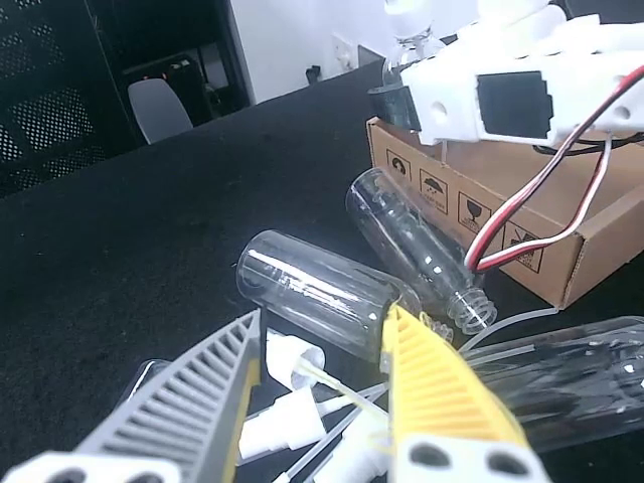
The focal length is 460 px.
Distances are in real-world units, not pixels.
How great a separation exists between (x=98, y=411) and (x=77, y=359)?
42 millimetres

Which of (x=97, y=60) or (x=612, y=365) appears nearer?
(x=612, y=365)

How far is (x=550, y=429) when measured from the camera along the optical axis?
7.77 inches

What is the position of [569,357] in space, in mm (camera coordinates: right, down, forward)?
(122, 58, 218)

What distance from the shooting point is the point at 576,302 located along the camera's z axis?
0.262 m

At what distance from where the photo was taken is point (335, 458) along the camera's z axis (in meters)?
0.207

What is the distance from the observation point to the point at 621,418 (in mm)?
198

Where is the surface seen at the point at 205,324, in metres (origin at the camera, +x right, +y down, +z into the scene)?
(-0.065, 0.054, 0.281)

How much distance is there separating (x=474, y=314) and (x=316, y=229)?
0.128 m

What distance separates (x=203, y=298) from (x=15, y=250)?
0.639ft

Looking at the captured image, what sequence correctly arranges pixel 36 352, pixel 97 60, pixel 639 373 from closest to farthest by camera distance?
pixel 639 373, pixel 36 352, pixel 97 60

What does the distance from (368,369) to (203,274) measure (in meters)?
0.134

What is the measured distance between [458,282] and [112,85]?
1.842 ft

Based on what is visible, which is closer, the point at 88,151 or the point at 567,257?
the point at 567,257

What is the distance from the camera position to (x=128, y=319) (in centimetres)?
29.5

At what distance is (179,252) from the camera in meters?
0.336

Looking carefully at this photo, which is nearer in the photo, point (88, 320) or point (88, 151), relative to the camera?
point (88, 320)

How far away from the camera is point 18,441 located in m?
0.246

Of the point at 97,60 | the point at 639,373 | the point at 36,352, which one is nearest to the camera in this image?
the point at 639,373

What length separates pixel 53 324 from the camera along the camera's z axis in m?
0.302

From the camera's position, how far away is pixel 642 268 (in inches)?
10.61

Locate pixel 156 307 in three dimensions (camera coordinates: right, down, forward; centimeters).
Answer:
(-10.1, 4.6, 29.7)

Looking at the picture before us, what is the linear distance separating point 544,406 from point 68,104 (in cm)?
67.4
